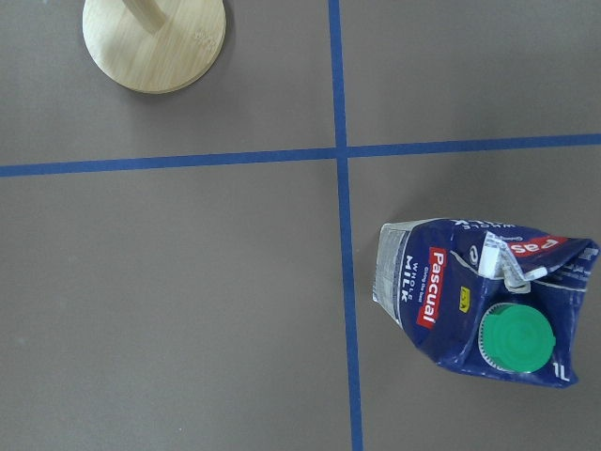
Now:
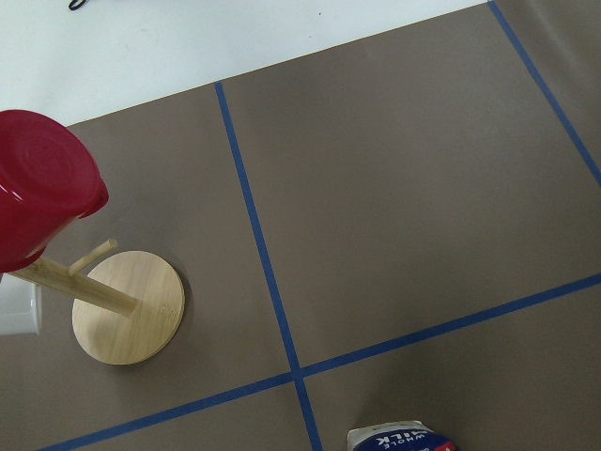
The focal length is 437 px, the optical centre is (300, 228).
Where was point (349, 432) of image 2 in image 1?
[384, 225]
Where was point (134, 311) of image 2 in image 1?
[162, 29]
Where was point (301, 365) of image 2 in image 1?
[349, 144]
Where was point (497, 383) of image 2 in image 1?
[557, 214]
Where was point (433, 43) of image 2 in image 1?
out of view
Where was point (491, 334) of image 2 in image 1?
[572, 162]
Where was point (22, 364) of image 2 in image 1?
[16, 63]
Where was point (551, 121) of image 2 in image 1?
out of view
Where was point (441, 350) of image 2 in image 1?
[511, 166]
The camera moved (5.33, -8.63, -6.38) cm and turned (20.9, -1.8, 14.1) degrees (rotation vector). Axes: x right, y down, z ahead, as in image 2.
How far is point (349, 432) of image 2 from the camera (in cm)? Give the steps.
Match in image 1: (384, 225)
Lens distortion: small
With the camera's turn undone = (384, 225) rotated by (-20.9, 1.8, -14.1) degrees = (421, 366)
Shift in x = 421 - 349 = 72 px
Pixels from centre = 421 - 300 = 121 px
Depth = (focal length × move right - pixels from centre × move ahead) / shift = (437 × 5.33 - 121 × (-6.38)) / 72 = (2329.21 - (-771.98)) / 72 = 3101.19 / 72 = 43.1 cm
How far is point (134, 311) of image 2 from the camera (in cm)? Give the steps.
Match in image 1: (162, 29)
Lens distortion: small
With the camera's turn undone = (162, 29) rotated by (-20.9, 1.8, -14.1) degrees = (165, 234)
Shift in y = 234 - 311 = -77 px
Pixels from centre = 234 - 228 = 6 px
Depth = (focal length × move down - pixels from centre × move ahead) / shift = (437 × (-8.63) - 6 × (-6.38)) / (-77) = (-3771.31 - (-38.28)) / (-77) = -3733.03 / (-77) = 48.5 cm
